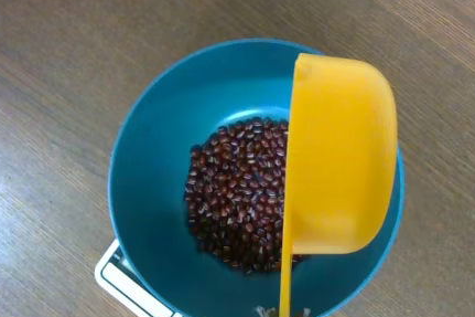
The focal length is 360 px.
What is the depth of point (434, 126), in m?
0.311
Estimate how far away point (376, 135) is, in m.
0.102
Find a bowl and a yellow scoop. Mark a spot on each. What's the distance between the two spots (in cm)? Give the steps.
Bowl: pixel (152, 164), depth ≈ 23.5 cm
Yellow scoop: pixel (341, 154), depth ≈ 9.9 cm
Gap in the image plane ≈ 10.5 cm
Depth gap = 23.5 - 9.9 = 13.6 cm
Straight-line distance = √(gap in the image plane² + depth gap²) = √(10.5² + 13.6²) = 17.2 cm
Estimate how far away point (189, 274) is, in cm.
23.2
